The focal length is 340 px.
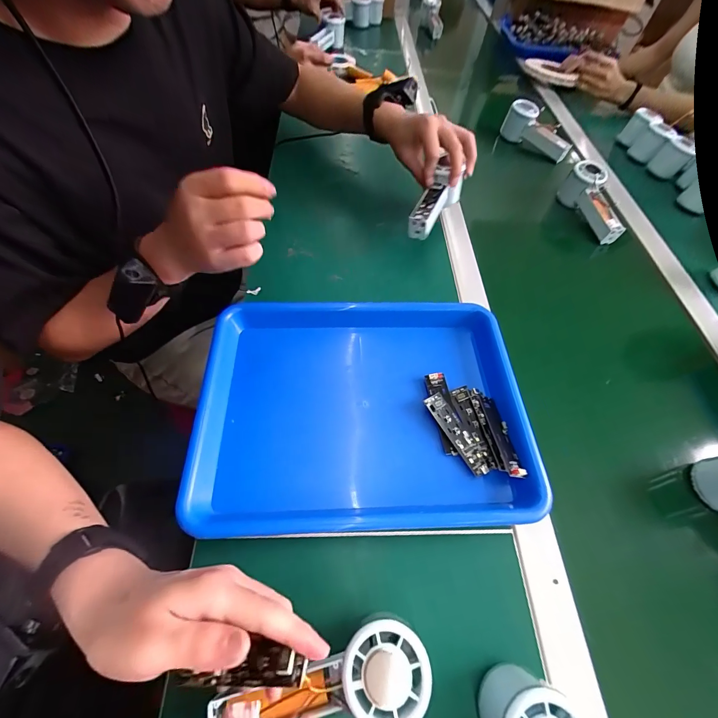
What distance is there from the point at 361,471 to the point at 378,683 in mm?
159

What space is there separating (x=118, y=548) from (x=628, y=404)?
3.748 feet

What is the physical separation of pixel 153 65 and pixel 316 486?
539 mm

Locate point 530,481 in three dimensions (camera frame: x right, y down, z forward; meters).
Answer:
(0.164, 0.117, 0.326)

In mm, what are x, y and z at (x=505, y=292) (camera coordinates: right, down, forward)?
(390, -177, 909)

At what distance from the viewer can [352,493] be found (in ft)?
1.10

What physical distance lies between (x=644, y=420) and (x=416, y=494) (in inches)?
36.22

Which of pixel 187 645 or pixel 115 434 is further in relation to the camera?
pixel 115 434

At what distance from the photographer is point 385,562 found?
0.32 meters

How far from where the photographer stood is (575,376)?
997 millimetres

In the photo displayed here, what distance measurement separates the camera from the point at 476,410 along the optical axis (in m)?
0.37

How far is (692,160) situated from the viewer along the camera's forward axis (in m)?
0.69

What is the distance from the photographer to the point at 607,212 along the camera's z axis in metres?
0.58

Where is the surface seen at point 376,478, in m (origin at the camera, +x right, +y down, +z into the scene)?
(0.017, 0.121, 0.344)

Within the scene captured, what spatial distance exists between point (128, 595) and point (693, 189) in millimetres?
1025

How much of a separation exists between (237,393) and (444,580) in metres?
0.28

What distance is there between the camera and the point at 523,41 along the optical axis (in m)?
1.13

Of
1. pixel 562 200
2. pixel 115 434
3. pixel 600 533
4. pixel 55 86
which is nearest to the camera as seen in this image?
pixel 55 86

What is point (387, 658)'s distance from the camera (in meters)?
0.23

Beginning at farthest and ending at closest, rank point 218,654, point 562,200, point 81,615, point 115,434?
point 115,434 → point 562,200 → point 81,615 → point 218,654

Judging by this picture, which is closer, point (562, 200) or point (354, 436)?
point (354, 436)

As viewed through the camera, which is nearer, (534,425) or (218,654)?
(218,654)

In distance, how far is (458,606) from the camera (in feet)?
0.98
